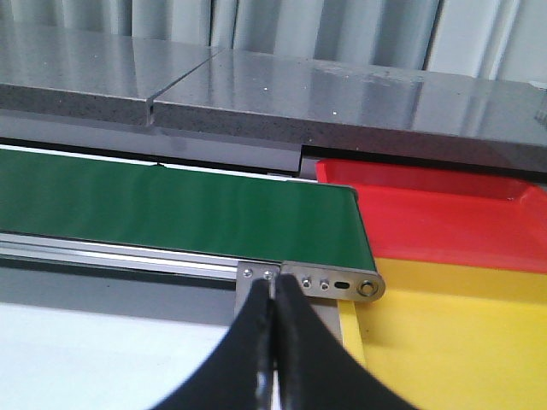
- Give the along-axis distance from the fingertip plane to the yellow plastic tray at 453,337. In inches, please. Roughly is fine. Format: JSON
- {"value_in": 8}
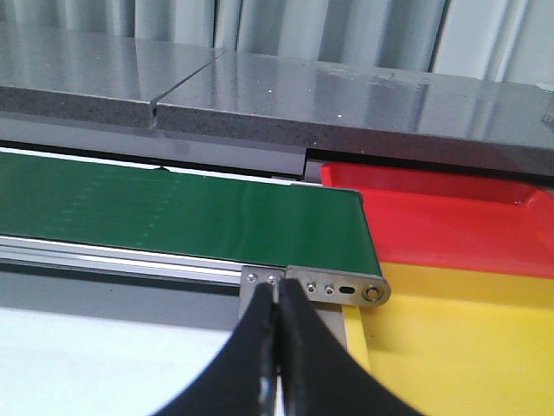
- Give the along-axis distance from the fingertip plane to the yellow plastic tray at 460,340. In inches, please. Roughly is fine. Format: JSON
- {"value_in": 8}
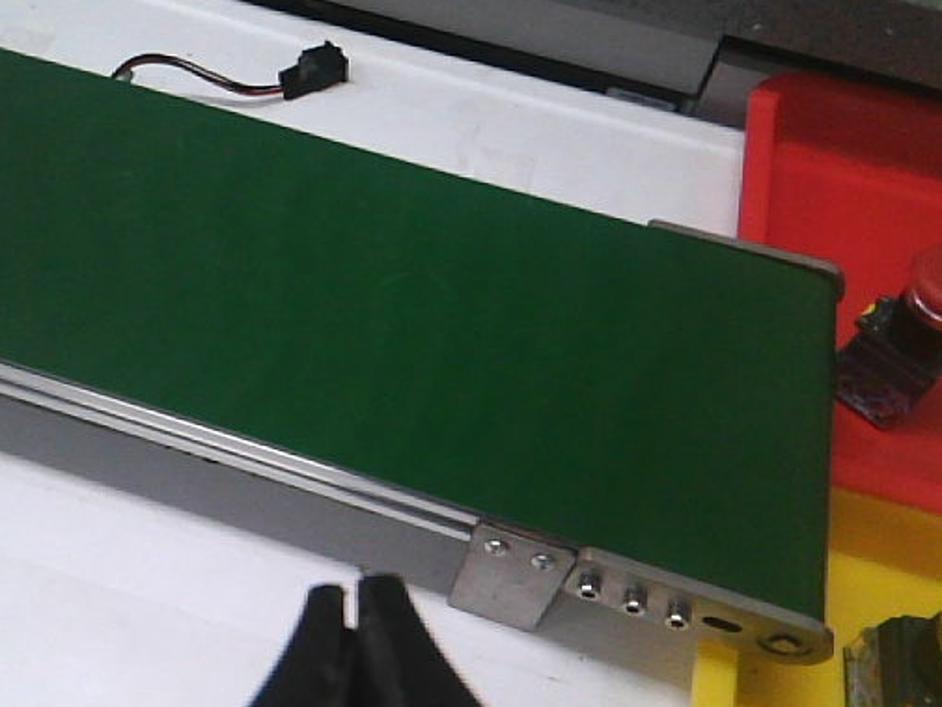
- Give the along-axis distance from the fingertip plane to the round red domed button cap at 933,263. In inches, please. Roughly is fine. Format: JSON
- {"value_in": 10}
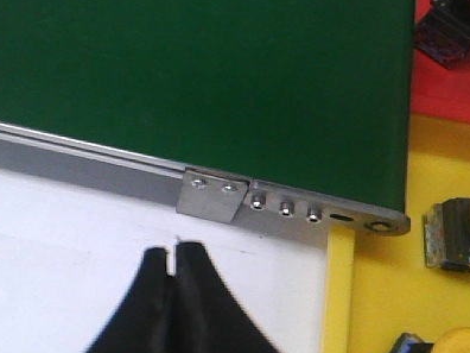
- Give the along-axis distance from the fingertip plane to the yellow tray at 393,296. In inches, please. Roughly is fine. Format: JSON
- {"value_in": 7}
